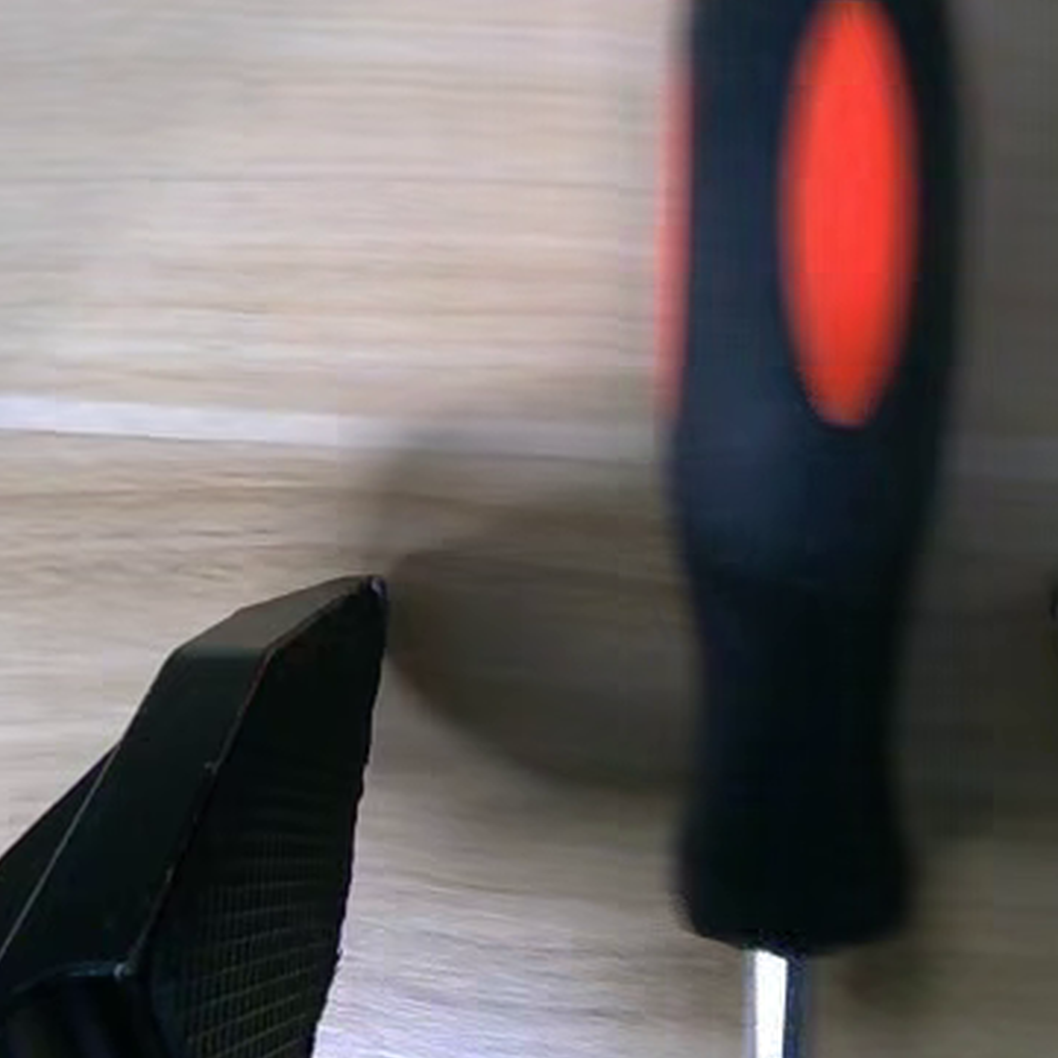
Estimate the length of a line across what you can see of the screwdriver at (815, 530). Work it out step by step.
Actual size ≈ 1.9 cm
Edge pixels: (675, 525), (918, 534)
Apparent size = √((918 − 675)² + (534 − 525)²) = 243 px
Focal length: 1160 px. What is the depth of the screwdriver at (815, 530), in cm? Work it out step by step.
Depth = focal length × actual size / apparent size = 1160 × 1.9 / 243 = 9.1 cm
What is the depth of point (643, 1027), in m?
0.102
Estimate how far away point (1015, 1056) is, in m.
0.096
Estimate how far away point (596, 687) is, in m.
0.104
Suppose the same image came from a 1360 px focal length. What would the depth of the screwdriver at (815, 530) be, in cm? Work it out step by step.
Depth = focal length × actual size / apparent size = 1360 × 1.9 / 243 = 10.6 cm
